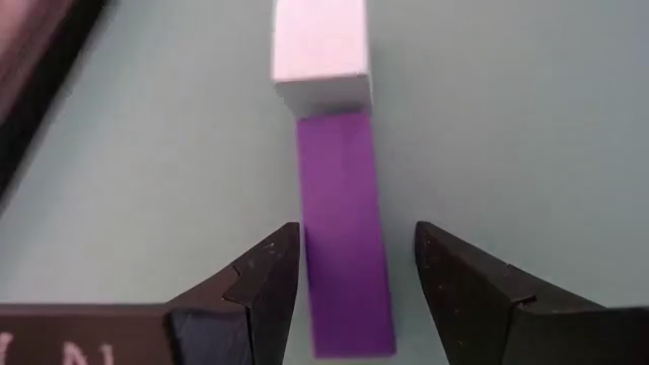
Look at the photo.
Robot: what's my move to the pale mint cube at (x=319, y=51) in my own frame, on all axes in cm? Positive means right and down and forward.
(-1.2, -5.9, 0.2)
Give the horizontal offset in the image from the fingertips to the purple bar at (x=345, y=253). Measure in cm. Use signs: + is right.
-0.5
